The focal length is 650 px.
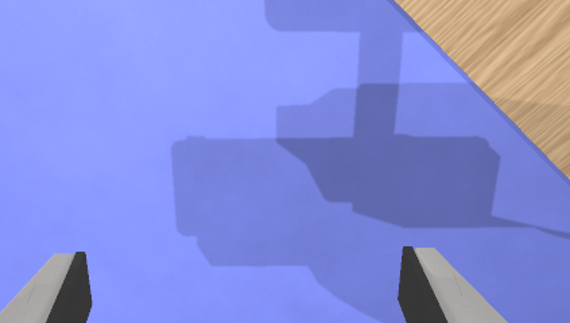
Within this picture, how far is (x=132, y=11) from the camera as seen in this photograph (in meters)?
0.271

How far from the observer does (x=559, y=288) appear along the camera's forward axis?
1.102 ft

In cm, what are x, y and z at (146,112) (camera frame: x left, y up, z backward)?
(6.3, 2.2, -29.0)

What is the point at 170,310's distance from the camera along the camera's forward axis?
33.6 cm

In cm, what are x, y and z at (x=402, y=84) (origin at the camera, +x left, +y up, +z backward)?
(-5.1, 3.4, -28.8)

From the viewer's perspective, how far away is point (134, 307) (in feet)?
1.097

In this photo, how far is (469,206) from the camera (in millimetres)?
315

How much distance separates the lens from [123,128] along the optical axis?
0.961 feet

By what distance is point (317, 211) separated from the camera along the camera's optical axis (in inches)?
12.35

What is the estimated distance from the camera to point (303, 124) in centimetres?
29.5

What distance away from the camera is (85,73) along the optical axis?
282 millimetres

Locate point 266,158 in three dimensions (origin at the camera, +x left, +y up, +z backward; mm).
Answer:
(9, 2, -301)
